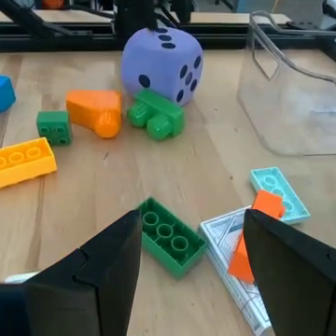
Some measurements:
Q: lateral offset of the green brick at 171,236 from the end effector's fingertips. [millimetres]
The side offset from the fingertips to the green brick at 171,236 works out to 5 mm left.
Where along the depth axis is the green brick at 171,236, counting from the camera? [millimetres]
The estimated depth of the green brick at 171,236 from the camera is 239 mm.
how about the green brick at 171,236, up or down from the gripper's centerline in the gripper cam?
To be aimed dead at the green brick at 171,236, I should move in my camera view down.
